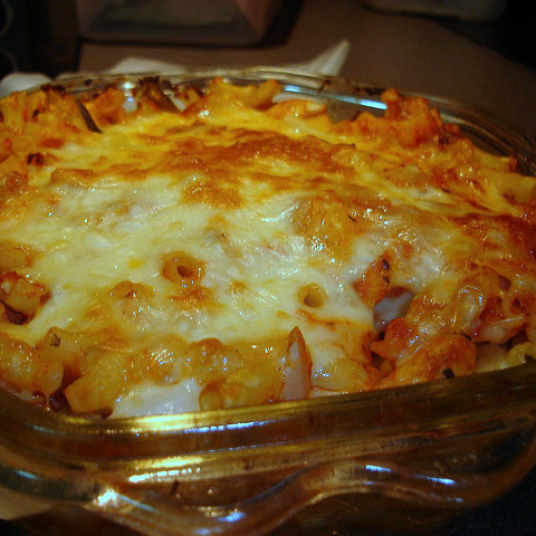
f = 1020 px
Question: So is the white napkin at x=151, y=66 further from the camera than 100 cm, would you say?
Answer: no

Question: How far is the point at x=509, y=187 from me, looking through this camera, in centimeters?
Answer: 32.6 cm

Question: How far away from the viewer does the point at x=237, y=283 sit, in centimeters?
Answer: 28.5 cm

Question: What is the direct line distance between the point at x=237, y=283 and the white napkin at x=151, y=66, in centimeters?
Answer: 23.3 cm

